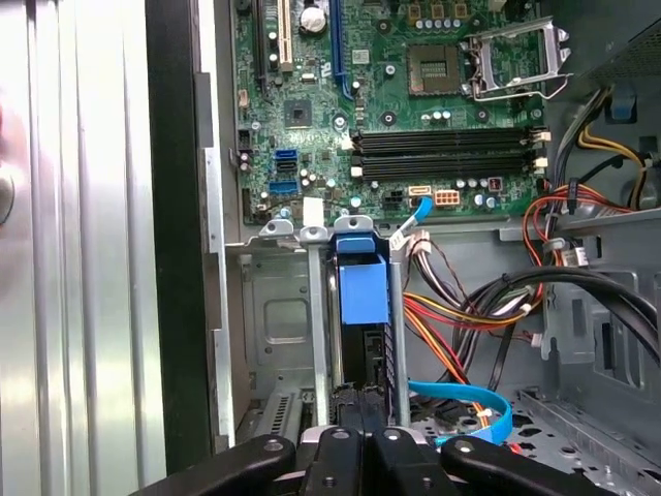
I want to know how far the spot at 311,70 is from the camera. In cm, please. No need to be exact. 33 centimetres.
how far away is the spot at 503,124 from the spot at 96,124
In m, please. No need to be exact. 0.34 metres.
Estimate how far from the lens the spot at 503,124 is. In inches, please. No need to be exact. 13 inches.
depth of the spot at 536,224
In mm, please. 315 millimetres.
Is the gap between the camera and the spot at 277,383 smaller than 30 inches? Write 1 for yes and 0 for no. 1
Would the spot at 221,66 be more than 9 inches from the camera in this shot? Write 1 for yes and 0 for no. 1
